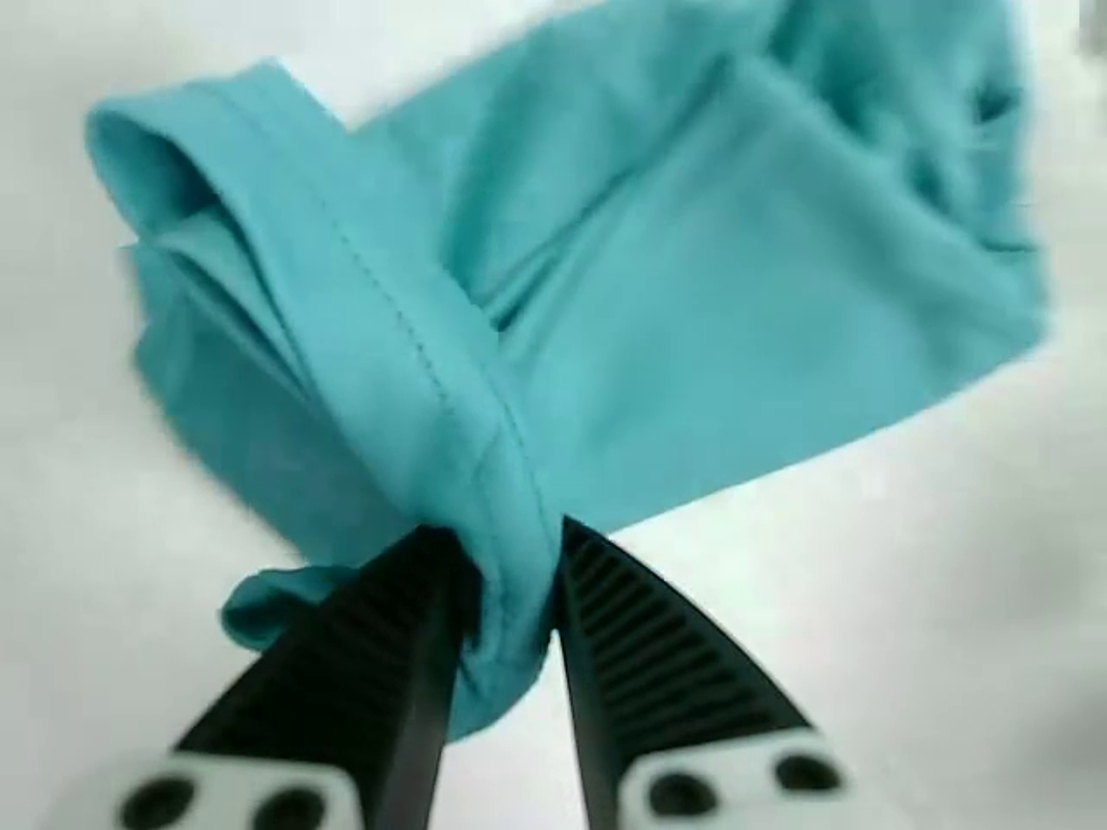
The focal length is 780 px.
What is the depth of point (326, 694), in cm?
8.7
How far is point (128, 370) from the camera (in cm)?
21.8
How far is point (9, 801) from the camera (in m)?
0.27
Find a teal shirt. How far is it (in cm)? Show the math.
Position in the image: (727, 331)
Endpoints: (177, 435), (1043, 274)
Size in pixels = sqrt((1043 - 177)^2 + (435 - 274)^2) = 881 px
Real size ≈ 23.8 cm
Depth = focal length * real size / size in pixels = 780 * 23.8 / 881 = 21.1 cm
